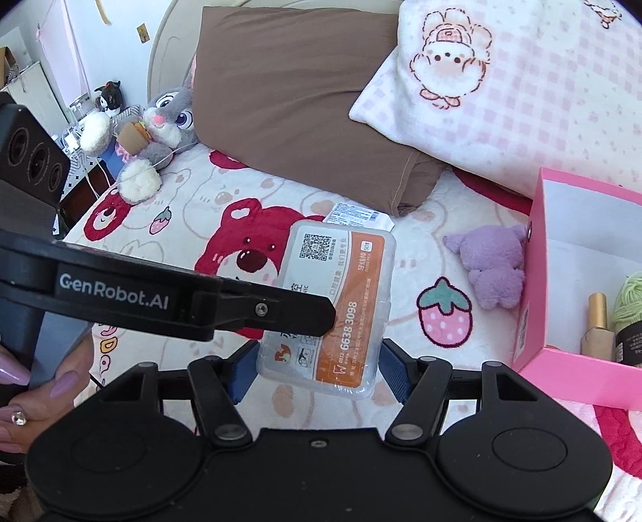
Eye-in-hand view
[request] How far from point (514, 278) is point (166, 201)? In mm, please. Tell me briefly.
[reply] Point (514, 278) lies at a distance from point (166, 201) of about 679 mm.
[request] Give the range difference of point (259, 233) relative to point (514, 278). In mm, please. Tell me briefly.
[reply] The camera's distance to point (259, 233) is greater than its distance to point (514, 278) by 190 mm.
[request] Please tell me the depth of point (422, 94) as seen from the camera. In mm, please. Tell me briefly.
[reply] Relative to the camera, point (422, 94) sits at a depth of 293 mm.
